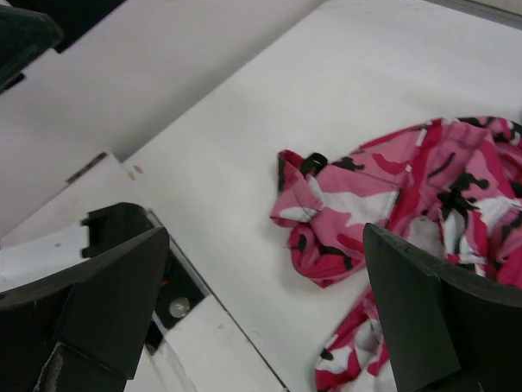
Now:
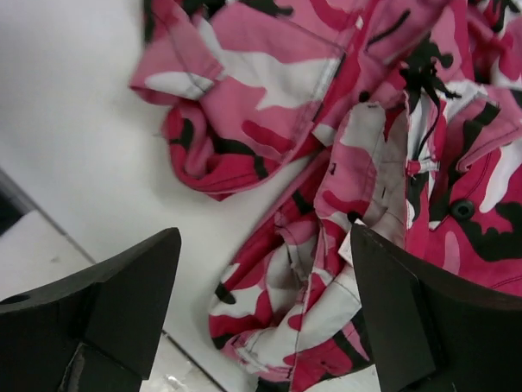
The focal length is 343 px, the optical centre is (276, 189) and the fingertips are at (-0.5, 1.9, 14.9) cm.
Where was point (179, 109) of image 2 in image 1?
[298, 228]
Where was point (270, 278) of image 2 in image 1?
[357, 341]
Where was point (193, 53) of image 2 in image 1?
[305, 195]
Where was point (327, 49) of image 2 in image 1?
[388, 186]
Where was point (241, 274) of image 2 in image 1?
[338, 340]
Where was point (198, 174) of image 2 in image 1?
[308, 268]
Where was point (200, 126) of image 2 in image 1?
[310, 238]
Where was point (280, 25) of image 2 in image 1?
[357, 175]
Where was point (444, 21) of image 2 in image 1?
[476, 158]
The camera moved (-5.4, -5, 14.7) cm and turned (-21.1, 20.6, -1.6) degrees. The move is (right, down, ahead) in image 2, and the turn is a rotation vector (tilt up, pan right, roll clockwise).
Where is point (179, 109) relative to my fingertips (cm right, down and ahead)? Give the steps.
In image 1: (298, 228)
Lens distortion: small
Without the rotation = (298, 228) rotated by (21.1, -20.6, 1.6) degrees = (170, 96)
Disparity in y = 96 - 109 = -13 px
Pixels from centre = 96 - 189 = -93 px
Depth = (focal length · move down - pixels from centre · move ahead) / disparity = (343 · (-5) - (-93) · 14.7) / (-13) = (-1715 - (-1367.1)) / (-13) = -347.9 / (-13) = 26.8 cm
Right of the camera ≈ -7.7 cm
Down from the camera ≈ -6.4 cm
Offset = (right, down, depth) - fingertips = (-7.7, -6.4, 26.8) - (-0.5, 1.9, 14.9) = (-7.2, -8.3, 11.9) cm
If I closed now, would that point be between the fingertips? no
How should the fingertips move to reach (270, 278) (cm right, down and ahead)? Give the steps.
In image 1: (357, 341)
Lens distortion: small
Without the rotation = (357, 341) rotated by (21.1, -20.6, 1.6) degrees = (227, 204)
Disparity in y = 204 - 278 = -74 px
Pixels from centre = 204 - 189 = 15 px
Depth = (focal length · move down - pixels from centre · move ahead) / disparity = (343 · (-5) - 15 · 14.7) / (-74) = (-1715 - 220.5) / (-74) = -1935.5 / (-74) = 26.2 cm
Right of the camera = (x - centre x) · depth / focal length = (270 - 276) · 26.2 / 343 = -0.5 cm
Down from the camera = (y - centre y) · depth / focal length = (278 - 189) · 26.2 / 343 = 6.8 cm
Offset = (right, down, depth) - fingertips = (-0.5, 6.8, 26.2) - (-0.5, 1.9, 14.9) = (0.0, 4.9, 11.3) cm
If I closed now, would that point be between the fingertips? no
